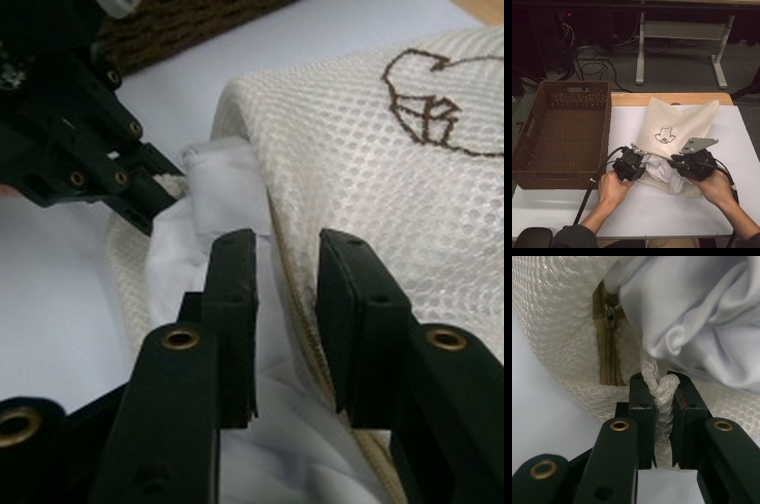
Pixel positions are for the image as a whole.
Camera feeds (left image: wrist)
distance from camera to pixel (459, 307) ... 14.1 cm
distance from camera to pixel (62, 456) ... 5.6 cm
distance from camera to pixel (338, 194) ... 13.5 cm
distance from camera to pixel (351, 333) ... 7.6 cm
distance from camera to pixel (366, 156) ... 14.2 cm
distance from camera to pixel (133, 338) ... 20.8 cm
